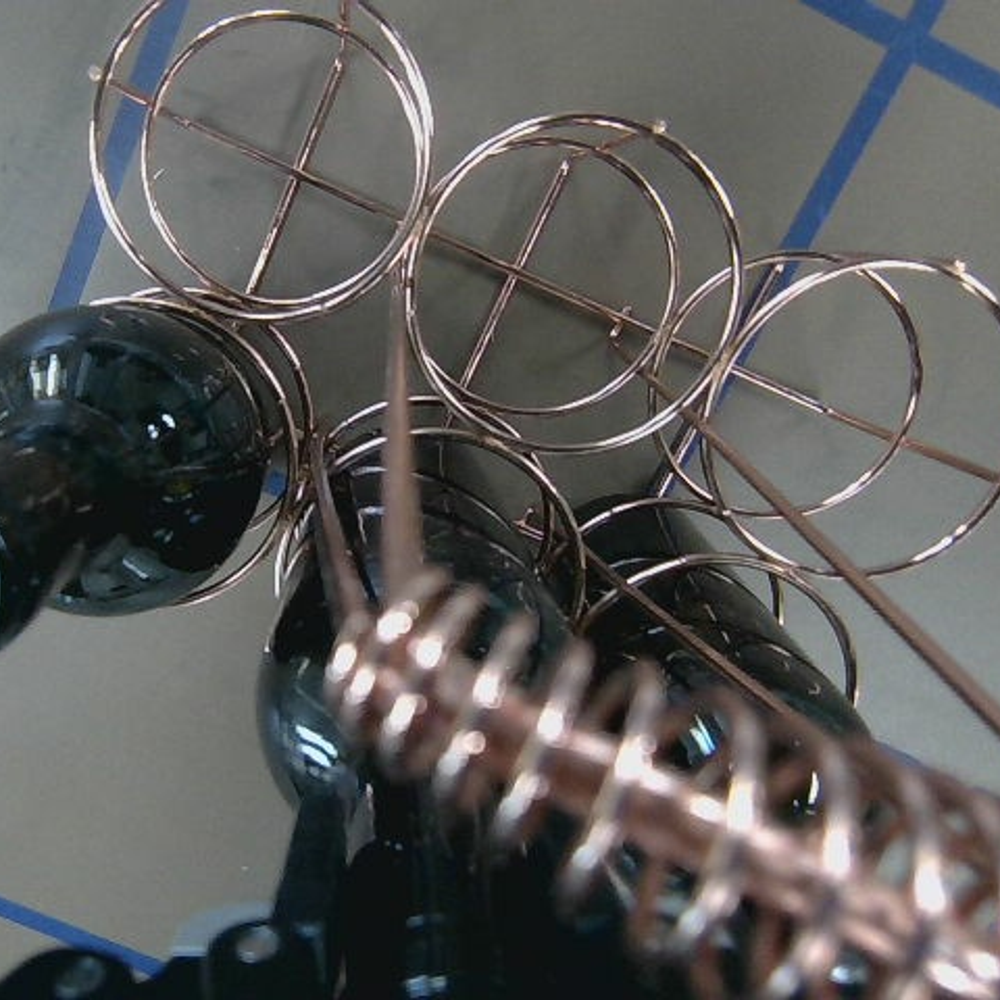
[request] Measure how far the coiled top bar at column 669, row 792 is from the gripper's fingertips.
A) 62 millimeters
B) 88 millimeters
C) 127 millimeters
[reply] A) 62 millimeters
